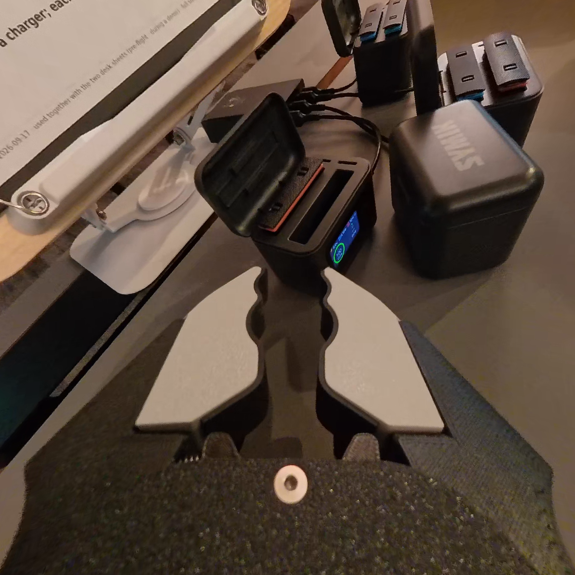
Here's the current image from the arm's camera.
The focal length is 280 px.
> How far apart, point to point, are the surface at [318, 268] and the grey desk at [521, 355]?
roughly 106 mm
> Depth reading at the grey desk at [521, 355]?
The camera is 127 mm from the grey desk at [521, 355].
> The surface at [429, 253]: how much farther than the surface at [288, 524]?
Roughly 99 mm.
